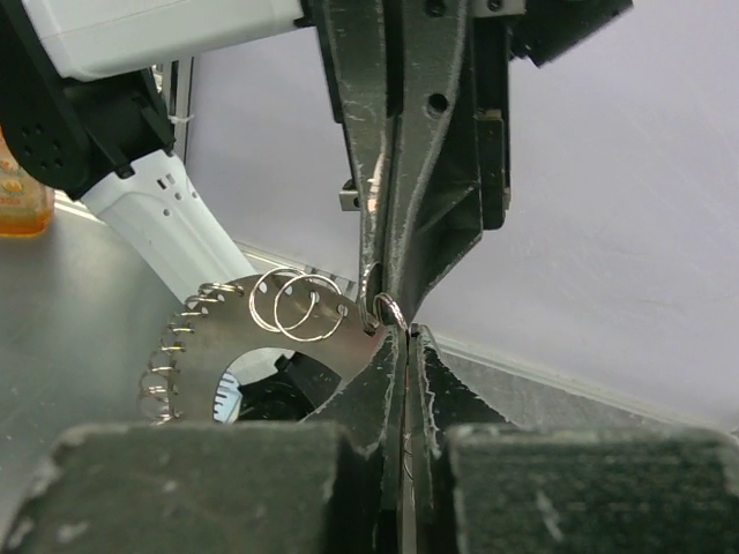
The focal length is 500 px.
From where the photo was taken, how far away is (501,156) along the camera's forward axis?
0.663 ft

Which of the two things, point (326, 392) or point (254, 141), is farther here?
point (254, 141)

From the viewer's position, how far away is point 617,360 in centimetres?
77.5

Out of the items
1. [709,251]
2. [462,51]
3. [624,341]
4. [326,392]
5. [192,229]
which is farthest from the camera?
[624,341]

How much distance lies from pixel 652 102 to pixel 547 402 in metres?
0.41

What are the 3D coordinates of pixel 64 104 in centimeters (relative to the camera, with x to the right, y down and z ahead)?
(-19.3, -10.9, 33.3)

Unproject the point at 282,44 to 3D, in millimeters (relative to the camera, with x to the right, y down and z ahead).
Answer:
(-101, -274, 597)

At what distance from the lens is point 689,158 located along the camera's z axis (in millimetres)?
579

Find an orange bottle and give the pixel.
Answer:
(2,150)

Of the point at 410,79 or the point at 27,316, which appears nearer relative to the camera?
the point at 410,79

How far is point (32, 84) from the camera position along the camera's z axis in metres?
0.33

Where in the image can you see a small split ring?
(392, 307)

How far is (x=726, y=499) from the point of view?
29 mm

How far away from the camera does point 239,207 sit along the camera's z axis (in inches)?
29.17

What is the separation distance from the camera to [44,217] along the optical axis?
0.67 m

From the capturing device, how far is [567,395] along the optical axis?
71.5 centimetres

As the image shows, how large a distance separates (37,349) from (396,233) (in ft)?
1.73

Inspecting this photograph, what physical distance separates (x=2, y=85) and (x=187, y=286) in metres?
0.17

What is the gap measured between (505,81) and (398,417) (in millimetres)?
161
